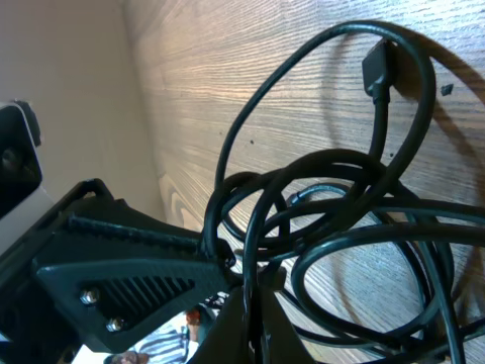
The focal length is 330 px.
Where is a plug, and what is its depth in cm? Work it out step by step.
Position in the image: (379, 62)
Opposite edges: (377, 43), (382, 101)
Size in the image = √((382 - 377)² + (101 - 43)²) = 58 px
True size ≈ 2.7 cm
Distance = focal length · true size / size in the image = 330 · 2.7 / 58 = 15.4 cm
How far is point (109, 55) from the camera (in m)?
0.706
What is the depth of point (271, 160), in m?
0.278
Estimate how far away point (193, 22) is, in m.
0.361
